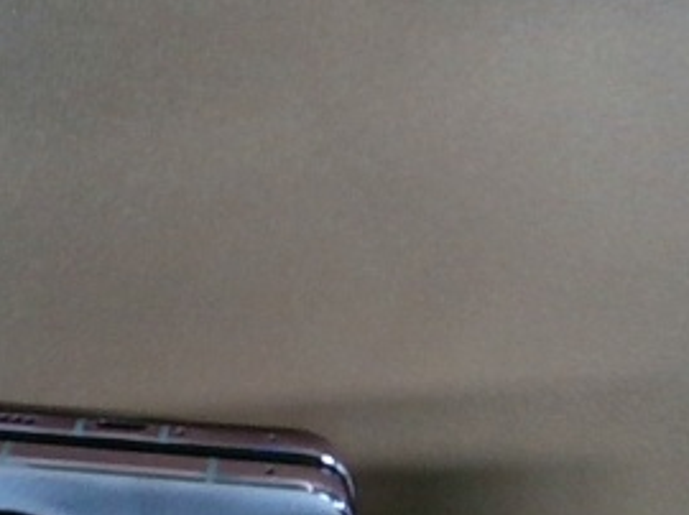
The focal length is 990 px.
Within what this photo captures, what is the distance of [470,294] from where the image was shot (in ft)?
0.487

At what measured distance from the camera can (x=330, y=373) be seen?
0.504 feet

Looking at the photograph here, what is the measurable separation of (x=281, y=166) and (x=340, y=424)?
0.141 feet

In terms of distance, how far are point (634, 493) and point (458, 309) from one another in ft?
0.139

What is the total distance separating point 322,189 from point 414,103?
1.8cm

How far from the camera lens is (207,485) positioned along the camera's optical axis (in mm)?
142

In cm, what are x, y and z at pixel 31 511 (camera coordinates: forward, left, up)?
(14.4, 4.6, -3.7)

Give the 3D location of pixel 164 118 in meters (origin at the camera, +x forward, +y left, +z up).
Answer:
(0.138, 0.026, 0.020)

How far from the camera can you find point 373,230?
0.475 ft

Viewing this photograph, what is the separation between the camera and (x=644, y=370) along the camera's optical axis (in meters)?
0.153

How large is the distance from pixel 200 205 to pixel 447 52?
0.135ft

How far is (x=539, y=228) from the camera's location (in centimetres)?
14.4

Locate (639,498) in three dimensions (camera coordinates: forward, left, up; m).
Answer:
(0.162, -0.046, -0.038)

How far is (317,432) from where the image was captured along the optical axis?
0.157 metres

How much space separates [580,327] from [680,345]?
0.049 feet

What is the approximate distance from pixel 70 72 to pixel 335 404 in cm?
6.4

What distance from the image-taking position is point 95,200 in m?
0.143

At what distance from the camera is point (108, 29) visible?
0.133 meters
